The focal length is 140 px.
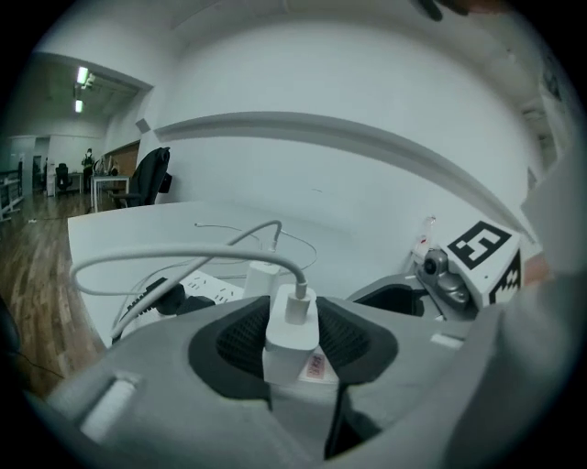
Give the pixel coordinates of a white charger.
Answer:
[292, 331]

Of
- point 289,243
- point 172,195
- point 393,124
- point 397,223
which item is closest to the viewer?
point 289,243

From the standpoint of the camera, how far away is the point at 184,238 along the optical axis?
31.7 cm

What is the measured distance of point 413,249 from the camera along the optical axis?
930 millimetres

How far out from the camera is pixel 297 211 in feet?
3.701

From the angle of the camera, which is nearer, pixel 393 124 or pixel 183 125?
pixel 393 124

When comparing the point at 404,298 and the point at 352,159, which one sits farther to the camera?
the point at 352,159

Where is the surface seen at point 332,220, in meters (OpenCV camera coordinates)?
(0.311, -0.099, 1.075)

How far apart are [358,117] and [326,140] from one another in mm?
291

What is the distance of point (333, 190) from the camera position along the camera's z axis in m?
1.024

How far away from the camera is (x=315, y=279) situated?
0.295 meters

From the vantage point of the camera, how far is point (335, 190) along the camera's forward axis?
1021 mm

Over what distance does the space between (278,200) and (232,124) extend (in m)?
0.924

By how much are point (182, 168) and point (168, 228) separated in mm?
1612

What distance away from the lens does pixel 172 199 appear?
1495 mm

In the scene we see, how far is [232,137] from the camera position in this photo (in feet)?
3.679

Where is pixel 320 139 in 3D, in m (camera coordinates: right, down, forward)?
(0.213, -0.731, 0.955)

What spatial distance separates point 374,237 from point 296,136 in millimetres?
1039
